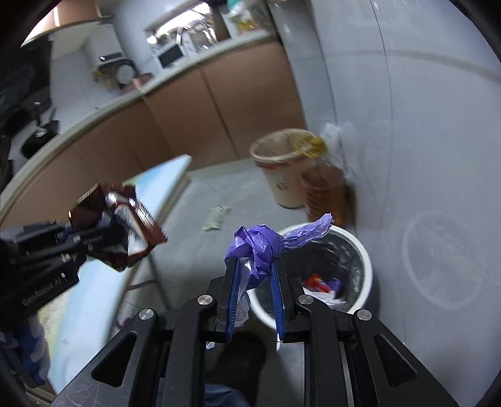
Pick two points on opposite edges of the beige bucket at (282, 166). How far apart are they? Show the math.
Real size ≈ 35.1 cm
Opposite edges: (281, 130), (282, 206)
Size in pixels = √((282 − 281)² + (206 − 130)²) = 76 px
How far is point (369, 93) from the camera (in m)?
0.253
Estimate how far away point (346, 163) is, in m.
0.704
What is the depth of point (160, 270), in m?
0.841
